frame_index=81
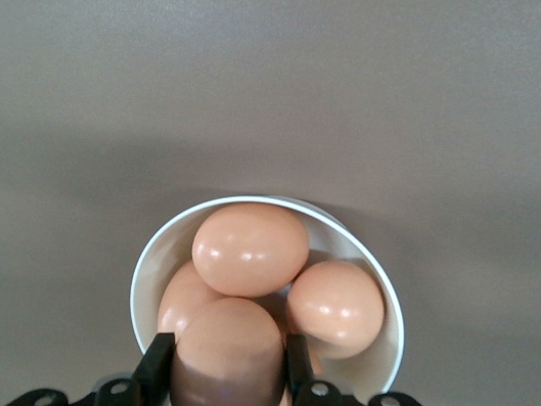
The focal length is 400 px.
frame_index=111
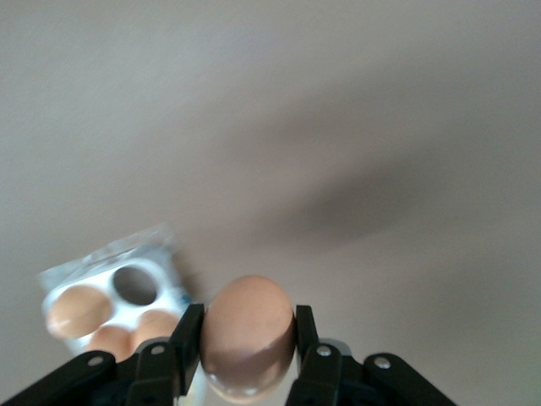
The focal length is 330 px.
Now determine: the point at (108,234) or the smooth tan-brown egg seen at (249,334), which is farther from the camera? the point at (108,234)
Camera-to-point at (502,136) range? 27.4cm
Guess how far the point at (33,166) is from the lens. 26.4cm
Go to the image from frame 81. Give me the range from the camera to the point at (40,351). 26.4cm
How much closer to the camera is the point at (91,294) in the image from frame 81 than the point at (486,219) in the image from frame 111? 5.7cm
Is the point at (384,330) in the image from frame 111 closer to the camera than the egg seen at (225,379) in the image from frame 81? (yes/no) no
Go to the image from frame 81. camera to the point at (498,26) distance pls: 16.0cm
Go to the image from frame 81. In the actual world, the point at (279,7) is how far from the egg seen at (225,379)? 15.2cm
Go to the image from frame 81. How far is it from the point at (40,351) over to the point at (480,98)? 30.2cm
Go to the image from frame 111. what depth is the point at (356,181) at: 28.1cm
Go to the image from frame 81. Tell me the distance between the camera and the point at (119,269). 23.1cm
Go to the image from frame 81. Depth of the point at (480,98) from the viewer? 16.9cm
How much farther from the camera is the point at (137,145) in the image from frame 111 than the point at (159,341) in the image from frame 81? 11.8cm
